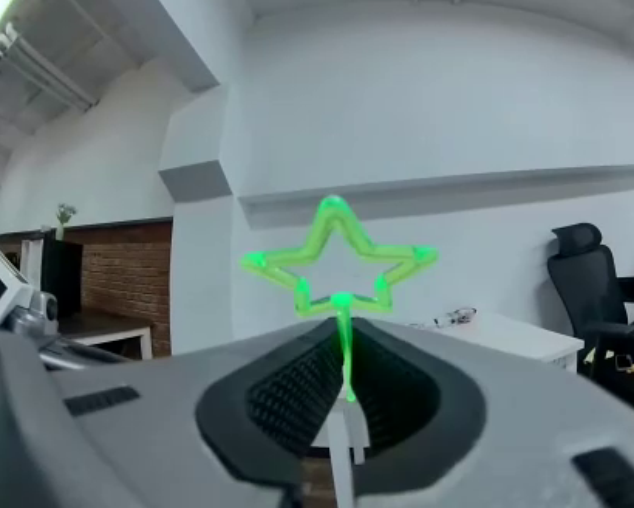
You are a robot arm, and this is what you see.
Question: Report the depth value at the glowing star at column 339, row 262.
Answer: Roughly 4 feet

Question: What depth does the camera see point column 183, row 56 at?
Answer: Roughly 3 feet

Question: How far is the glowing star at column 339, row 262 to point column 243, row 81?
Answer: Roughly 5 feet

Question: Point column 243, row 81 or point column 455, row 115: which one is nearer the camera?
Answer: Point column 455, row 115

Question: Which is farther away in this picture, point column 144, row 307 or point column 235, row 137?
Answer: Point column 144, row 307

